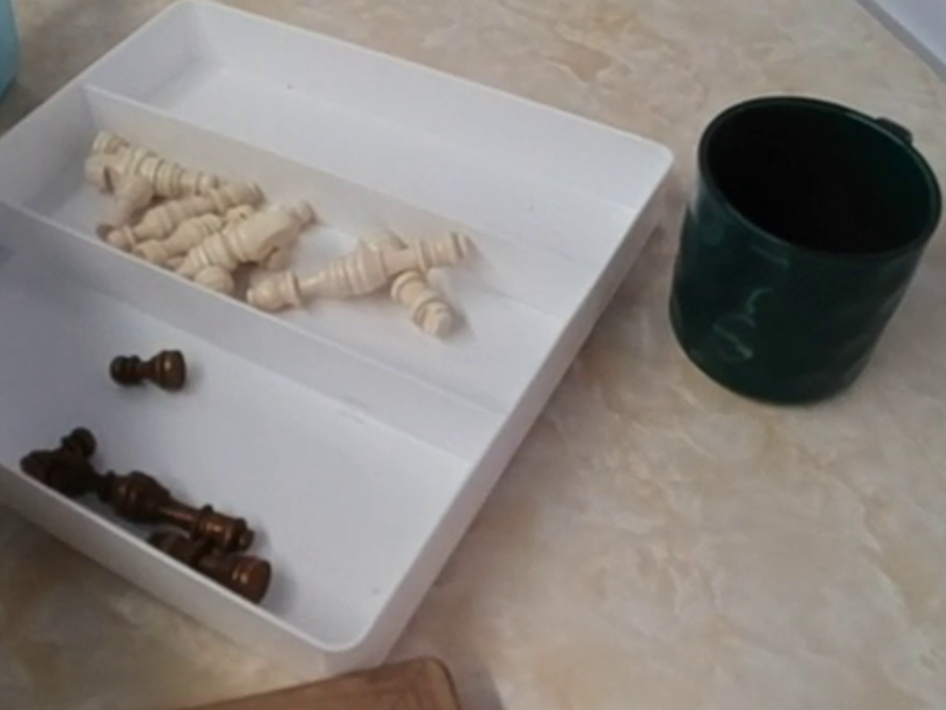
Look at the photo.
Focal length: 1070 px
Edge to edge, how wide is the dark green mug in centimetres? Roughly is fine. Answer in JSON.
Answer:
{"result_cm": 8}
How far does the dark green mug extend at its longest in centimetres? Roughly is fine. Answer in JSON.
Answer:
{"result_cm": 11}
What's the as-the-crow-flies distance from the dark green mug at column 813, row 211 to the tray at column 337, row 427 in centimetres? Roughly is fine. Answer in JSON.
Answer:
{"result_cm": 21}
